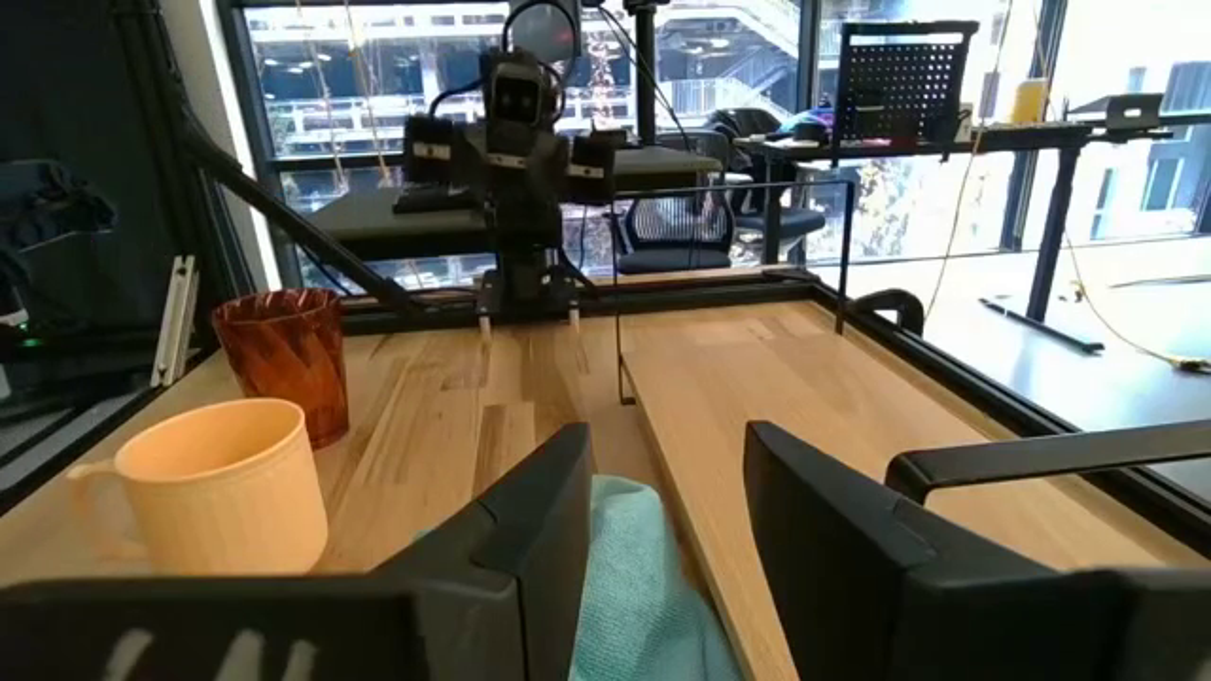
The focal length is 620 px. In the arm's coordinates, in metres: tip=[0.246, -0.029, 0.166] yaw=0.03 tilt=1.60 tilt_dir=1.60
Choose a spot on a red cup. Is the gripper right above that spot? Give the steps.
Red cup: at (284, 360)
Where the gripper would land: below the picture
Gap right in the picture ≈ -0.254 m
Gap up in the picture ≈ 0.318 m
Picture right, in the arm's axes = (cos(yaw), sin(yaw)) = (cos(0.03), sin(0.03)) = (1.000, 0.030)
Picture up, in the arm's axes = (-sin(yaw), cos(yaw)) = (-0.030, 1.000)
Move = gap right · picture right + gap up · picture up = -0.254 · (1.000, 0.030) + 0.318 · (-0.030, 1.000) = (-0.264, 0.310) m
Goal = tip + move = (0.246, -0.029) + (-0.264, 0.310) = (-0.018, 0.281) m
Length of the move = √((-0.264)² + 0.310²) = 0.407 m
Lined up (within 0.02 m)? 0.407 ≥ 0.02, so no
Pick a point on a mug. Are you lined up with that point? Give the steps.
Mug: at (216, 494)
Where the gripper would land: below the picture
Gap right in the picture ≈ -0.202 m
Gap up in the picture ≈ 0.150 m
Picture right, in the arm's axes = (cos(yaw), sin(yaw)) = (cos(0.03), sin(0.03)) = (1.000, 0.030)
Picture up, in the arm's axes = (-sin(yaw), cos(yaw)) = (-0.030, 1.000)
Move = gap right · picture right + gap up · picture up = -0.202 · (1.000, 0.030) + 0.150 · (-0.030, 1.000) = (-0.207, 0.144) m
Goal = tip + move = (0.246, -0.029) + (-0.207, 0.144) = (0.039, 0.115) m
Length of the move = √((-0.207)² + 0.144²) = 0.252 m
Lined up (within 0.02 m)? 0.252 ≥ 0.02, so no
